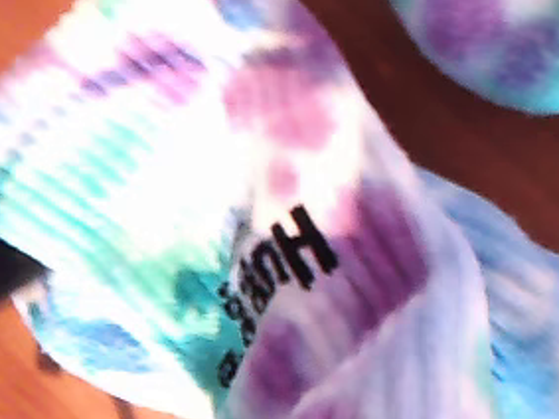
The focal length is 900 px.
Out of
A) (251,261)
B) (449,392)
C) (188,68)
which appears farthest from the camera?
(188,68)

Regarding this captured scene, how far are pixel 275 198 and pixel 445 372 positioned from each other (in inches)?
1.76

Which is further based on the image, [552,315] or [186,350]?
[186,350]

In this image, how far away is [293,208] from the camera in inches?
5.76

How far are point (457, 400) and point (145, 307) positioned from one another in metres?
0.08

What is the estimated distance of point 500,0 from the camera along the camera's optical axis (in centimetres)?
14.6

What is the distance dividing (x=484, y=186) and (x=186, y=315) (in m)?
0.06

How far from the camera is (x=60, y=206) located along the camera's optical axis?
18.0cm

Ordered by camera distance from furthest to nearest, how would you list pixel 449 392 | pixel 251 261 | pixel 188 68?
pixel 188 68 > pixel 251 261 > pixel 449 392

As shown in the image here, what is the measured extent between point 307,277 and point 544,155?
0.06 metres

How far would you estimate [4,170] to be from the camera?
180 millimetres

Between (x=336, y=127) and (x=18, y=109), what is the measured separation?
0.07 meters

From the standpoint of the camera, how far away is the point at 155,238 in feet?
0.58

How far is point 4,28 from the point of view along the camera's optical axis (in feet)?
0.70

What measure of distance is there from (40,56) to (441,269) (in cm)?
9.4

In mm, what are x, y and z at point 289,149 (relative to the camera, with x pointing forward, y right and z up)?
(150, 2, 10)

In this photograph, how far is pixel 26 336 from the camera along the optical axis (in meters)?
0.21

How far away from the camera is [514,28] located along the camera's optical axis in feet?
0.48

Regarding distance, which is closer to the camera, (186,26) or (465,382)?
(465,382)

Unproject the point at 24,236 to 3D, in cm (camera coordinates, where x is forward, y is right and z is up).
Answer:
(18.1, -5.1, -0.5)

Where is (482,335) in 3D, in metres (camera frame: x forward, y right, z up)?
(0.130, 0.030, -0.018)

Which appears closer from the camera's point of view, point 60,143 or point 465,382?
point 465,382

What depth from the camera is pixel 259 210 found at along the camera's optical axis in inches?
6.01
